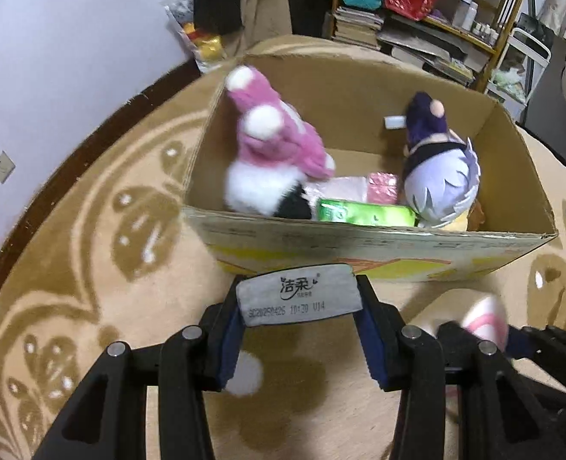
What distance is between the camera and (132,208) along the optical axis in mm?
249

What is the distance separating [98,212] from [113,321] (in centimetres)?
12.8

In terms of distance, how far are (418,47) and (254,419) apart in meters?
1.195

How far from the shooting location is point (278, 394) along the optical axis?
0.561 feet

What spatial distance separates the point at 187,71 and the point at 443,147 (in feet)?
4.211

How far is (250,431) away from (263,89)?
239 millimetres

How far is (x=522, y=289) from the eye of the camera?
0.199m

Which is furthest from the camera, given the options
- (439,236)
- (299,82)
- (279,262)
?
(299,82)

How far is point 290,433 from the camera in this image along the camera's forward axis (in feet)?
0.510

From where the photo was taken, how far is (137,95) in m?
0.911

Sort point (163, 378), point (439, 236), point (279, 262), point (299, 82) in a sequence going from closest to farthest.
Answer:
point (163, 378)
point (439, 236)
point (279, 262)
point (299, 82)

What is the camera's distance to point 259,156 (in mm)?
161

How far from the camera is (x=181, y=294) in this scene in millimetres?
203

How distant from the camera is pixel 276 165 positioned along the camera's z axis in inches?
6.65

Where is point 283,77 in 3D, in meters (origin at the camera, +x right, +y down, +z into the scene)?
(-0.001, -0.123, 0.191)

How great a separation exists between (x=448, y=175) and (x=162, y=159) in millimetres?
287

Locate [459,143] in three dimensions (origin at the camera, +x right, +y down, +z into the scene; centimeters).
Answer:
(11.9, -5.7, 14.3)

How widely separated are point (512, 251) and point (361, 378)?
0.488 feet

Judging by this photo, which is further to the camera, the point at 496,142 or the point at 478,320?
the point at 496,142

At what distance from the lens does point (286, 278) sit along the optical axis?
0.320 ft

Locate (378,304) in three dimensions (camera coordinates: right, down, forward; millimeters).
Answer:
(36, 29, 93)

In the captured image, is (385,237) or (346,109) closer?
(385,237)

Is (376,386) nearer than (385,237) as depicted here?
No
